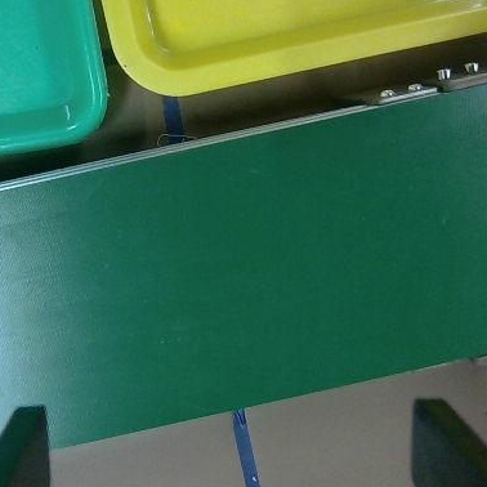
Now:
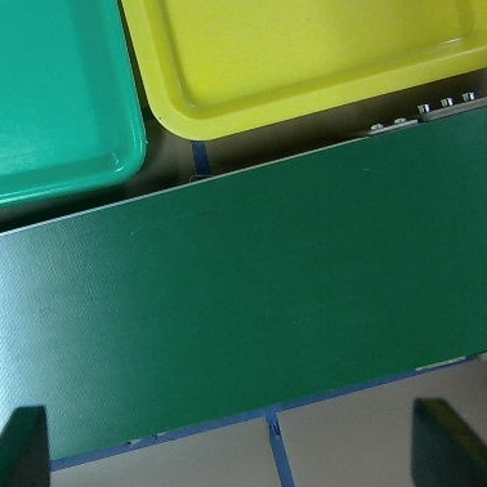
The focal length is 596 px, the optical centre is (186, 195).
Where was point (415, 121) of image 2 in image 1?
[434, 90]
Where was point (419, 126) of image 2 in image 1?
[438, 96]
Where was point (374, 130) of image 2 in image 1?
[385, 98]
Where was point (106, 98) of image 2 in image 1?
[59, 36]
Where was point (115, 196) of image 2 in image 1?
[71, 157]
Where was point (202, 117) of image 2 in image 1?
[176, 68]
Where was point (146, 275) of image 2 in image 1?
[102, 258]
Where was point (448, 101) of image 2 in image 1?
[474, 66]
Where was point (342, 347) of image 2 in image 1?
[325, 346]
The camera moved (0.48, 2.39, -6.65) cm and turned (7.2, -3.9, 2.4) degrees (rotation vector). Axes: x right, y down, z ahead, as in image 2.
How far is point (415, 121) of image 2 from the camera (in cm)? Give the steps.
Same point in image 1: (434, 90)
Lens distortion: small
With the camera's turn undone = (434, 90) rotated by (-7.2, 3.9, -2.4) degrees = (476, 153)
Shift in x = 476 − 415 = 61 px
Pixels from centre = 476 − 186 = 290 px
Depth = (focal length × move right − pixels from centre × move ahead) ÷ shift = (596 × 0.48 − 290 × (-6.65)) ÷ 61 = (286.08 − (-1928.5)) ÷ 61 = 2214.58 ÷ 61 = 36.3 cm
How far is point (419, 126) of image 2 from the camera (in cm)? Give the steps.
Same point in image 1: (438, 96)
Lens distortion: small
With the camera's turn undone = (438, 96) rotated by (-7.2, 3.9, -2.4) degrees = (480, 158)
Shift in x = 480 − 419 = 61 px
Pixels from centre = 480 − 186 = 294 px
Depth = (focal length × move right − pixels from centre × move ahead) ÷ shift = (596 × 0.48 − 294 × (-6.65)) ÷ 61 = (286.08 − (-1955.1)) ÷ 61 = 2241.18 ÷ 61 = 36.7 cm
